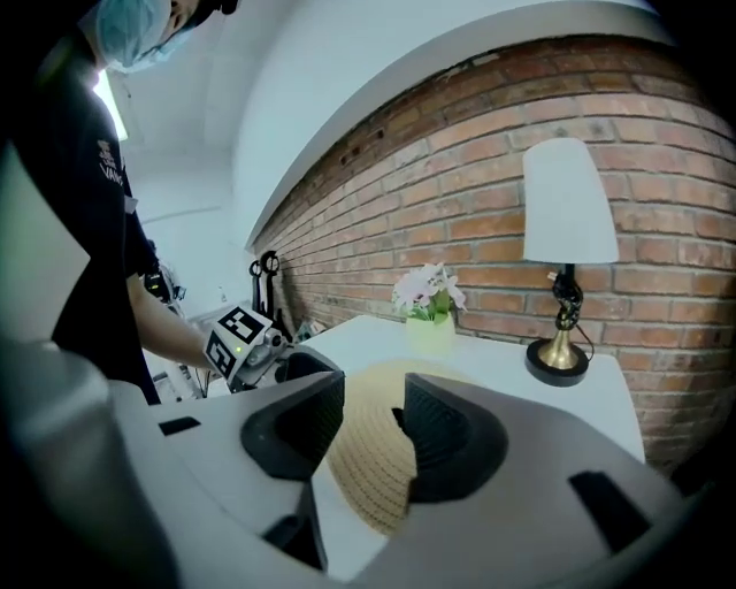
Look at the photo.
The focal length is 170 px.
Along the viewing direction, how far away is the spot at pixel (280, 222)?
1.23m.

Along the viewing direction, how far away is the spot at pixel (388, 146)?
0.44m.

Along the viewing direction, how far away is the spot at pixel (277, 277)?
1.61m.

Along the viewing direction, how far away is the spot at pixel (392, 270)?
0.57m.

Along the viewing direction, how far away is the spot at pixel (388, 198)?
0.50m.

Along the viewing direction, how far away is the spot at pixel (234, 298)?
1.98m.

Distance of the spot at pixel (227, 205) from the lens?
1.87m.

